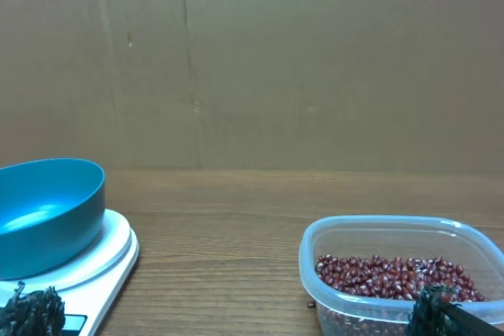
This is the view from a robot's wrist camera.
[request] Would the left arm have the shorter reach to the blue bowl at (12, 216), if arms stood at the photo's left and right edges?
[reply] yes
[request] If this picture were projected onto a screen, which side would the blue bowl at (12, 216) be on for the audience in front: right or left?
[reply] left
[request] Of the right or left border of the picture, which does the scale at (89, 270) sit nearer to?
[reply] left
